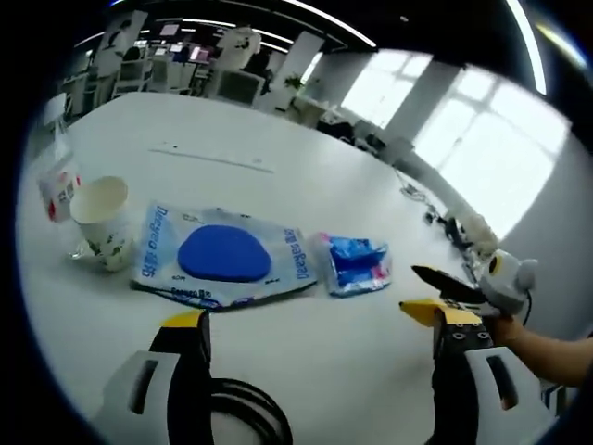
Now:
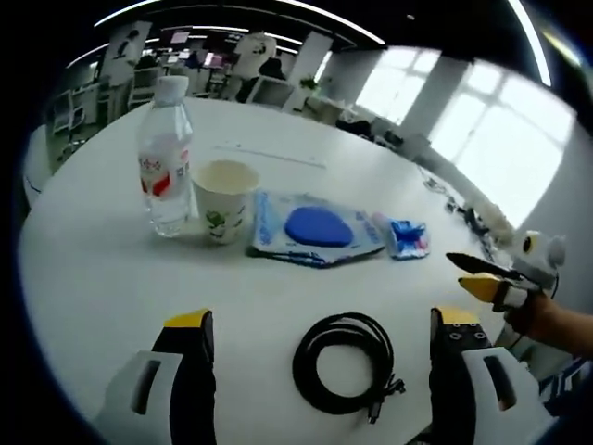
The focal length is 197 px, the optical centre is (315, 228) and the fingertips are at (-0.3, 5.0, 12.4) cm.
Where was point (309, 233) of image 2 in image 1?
[206, 263]
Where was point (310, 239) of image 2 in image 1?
[204, 272]
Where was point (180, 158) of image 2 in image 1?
[58, 181]
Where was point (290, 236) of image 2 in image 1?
[181, 267]
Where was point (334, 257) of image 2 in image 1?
[230, 298]
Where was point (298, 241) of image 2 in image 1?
[190, 274]
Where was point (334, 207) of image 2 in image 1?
[255, 224]
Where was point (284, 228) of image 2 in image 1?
[178, 255]
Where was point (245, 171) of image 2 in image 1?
[120, 189]
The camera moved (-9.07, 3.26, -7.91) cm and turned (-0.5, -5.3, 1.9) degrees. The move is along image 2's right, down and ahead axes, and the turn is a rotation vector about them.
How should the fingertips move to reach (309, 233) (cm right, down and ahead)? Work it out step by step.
Same point in image 1: (206, 263)
Lens distortion: too large to triangulate
Estimated depth ≈ 27.5 cm
Right of the camera = (x - centre x) * depth / focal length = (309 - 315) * 27.5 / 197 = -0.8 cm
Down from the camera = (y - centre y) * depth / focal length = (233 - 228) * 27.5 / 197 = 0.7 cm
From the fingertips = (right, down, depth) - fingertips = (-0.8, 0.7, 27.5) - (-0.3, 5.0, 12.4) = (-0.5, -4.3, 15.1) cm
Would the fingertips close on that exact spot? no
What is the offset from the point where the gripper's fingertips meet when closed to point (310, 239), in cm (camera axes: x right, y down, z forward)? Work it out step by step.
Same point in image 1: (204, 272)
Lens distortion: too large to triangulate
Estimated depth ≈ 26.7 cm
Right of the camera = (x - centre x) * depth / focal length = (310 - 315) * 26.7 / 197 = -0.7 cm
Down from the camera = (y - centre y) * depth / focal length = (239 - 228) * 26.7 / 197 = 1.5 cm
From the fingertips = (right, down, depth) - fingertips = (-0.7, 1.5, 26.7) - (-0.3, 5.0, 12.4) = (-0.4, -3.5, 14.3) cm
Would the fingertips close on that exact spot? no
